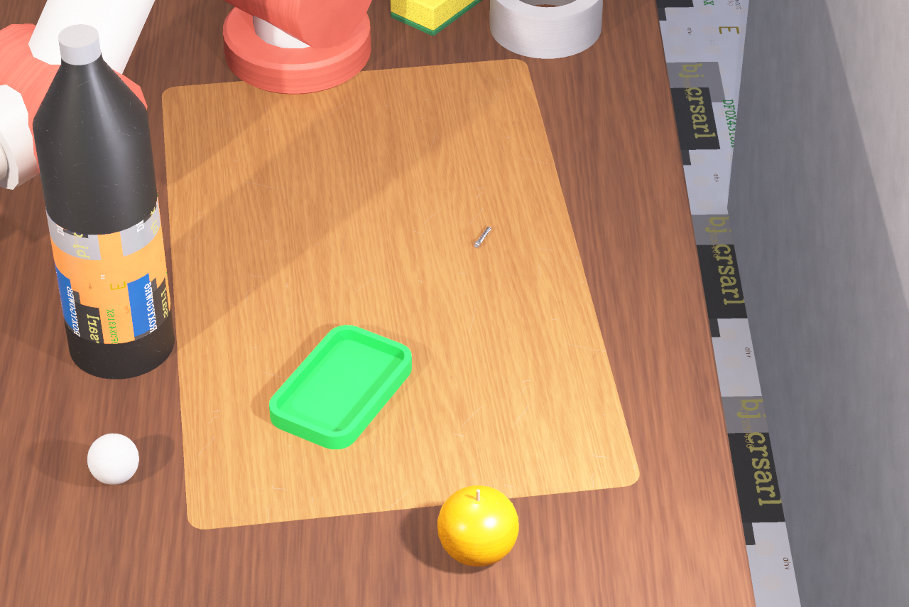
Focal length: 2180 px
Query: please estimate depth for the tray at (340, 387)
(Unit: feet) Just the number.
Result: 5.8
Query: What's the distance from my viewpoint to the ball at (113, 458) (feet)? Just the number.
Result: 5.5
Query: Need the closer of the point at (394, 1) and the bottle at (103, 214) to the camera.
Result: bottle at (103, 214)
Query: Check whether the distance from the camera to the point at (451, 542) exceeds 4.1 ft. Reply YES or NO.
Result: YES.
